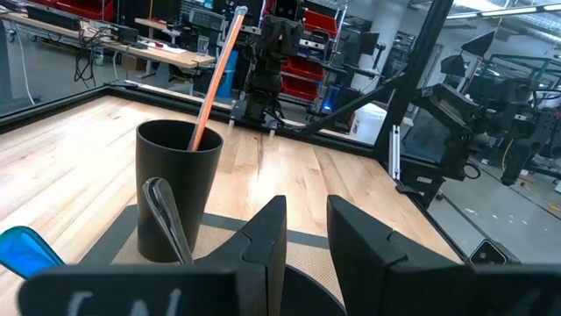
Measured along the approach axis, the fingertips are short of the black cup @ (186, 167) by 129mm.
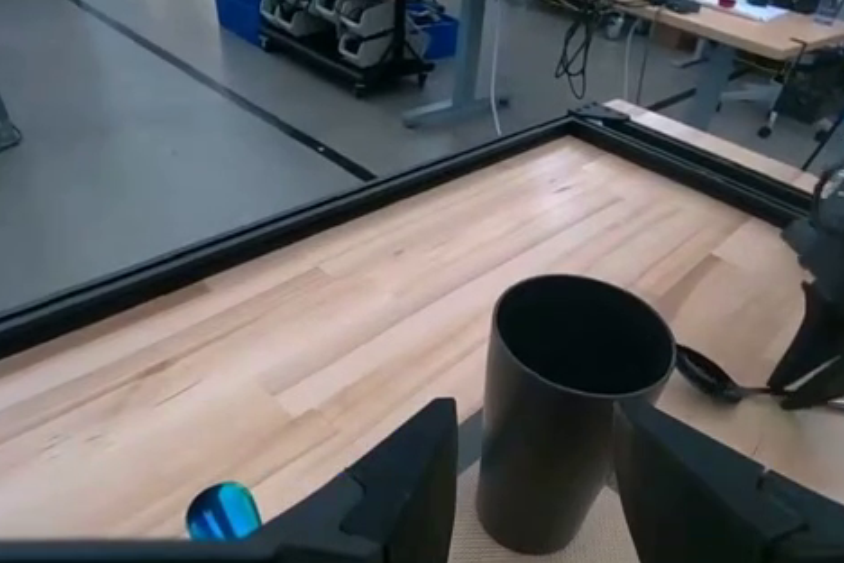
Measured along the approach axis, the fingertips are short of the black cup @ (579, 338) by 169mm.
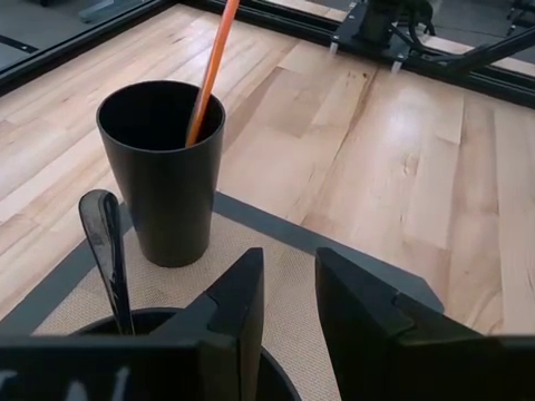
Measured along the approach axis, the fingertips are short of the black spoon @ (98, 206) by 82mm.
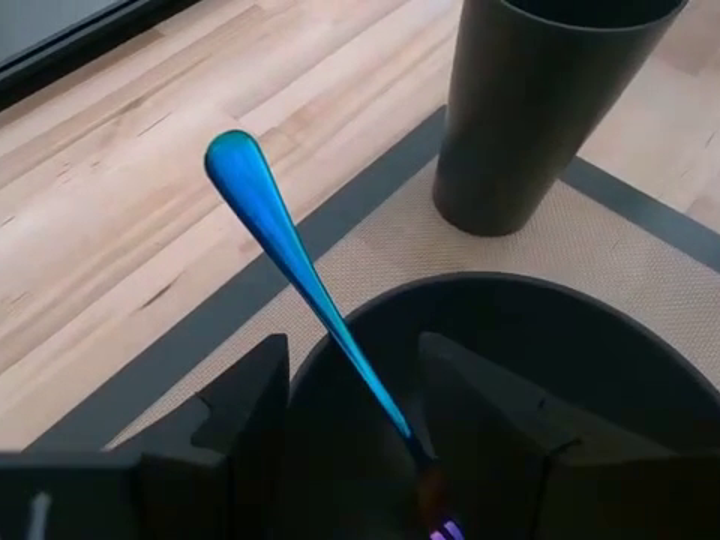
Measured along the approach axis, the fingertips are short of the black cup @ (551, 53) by 91mm.
